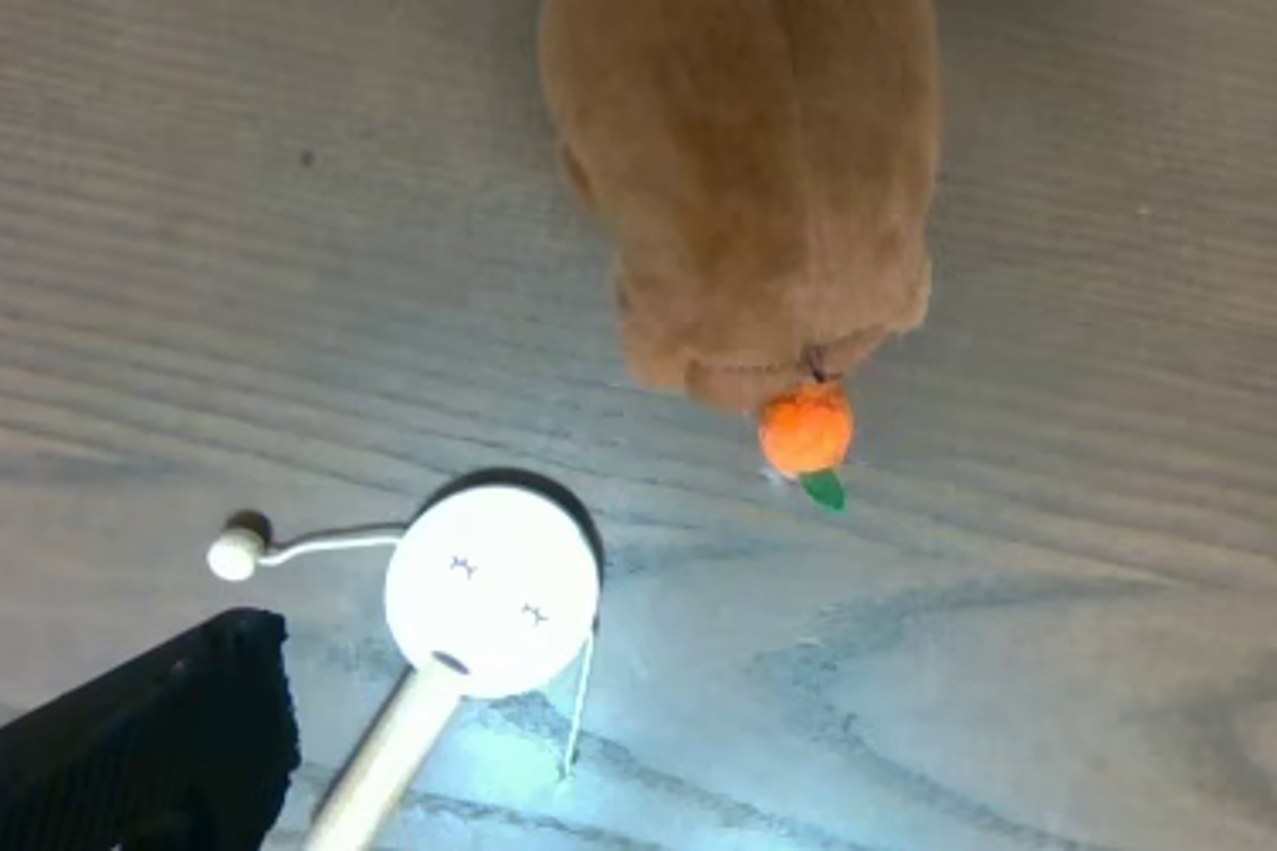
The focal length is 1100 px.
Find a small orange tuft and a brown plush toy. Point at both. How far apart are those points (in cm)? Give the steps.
Small orange tuft: at (811, 415), depth ≈ 23.4 cm
Brown plush toy: at (736, 32), depth ≈ 19.6 cm
Offset across the image ≈ 7.4 cm
Depth offset = 23.4 − 19.6 = 3.8 cm
Straight-line distance = √(offset across the image² + depth offset²) = √(7.4² + 3.8²) = 8.3 cm
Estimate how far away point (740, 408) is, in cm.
23.9
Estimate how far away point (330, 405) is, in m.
0.270
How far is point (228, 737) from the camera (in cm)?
8.9
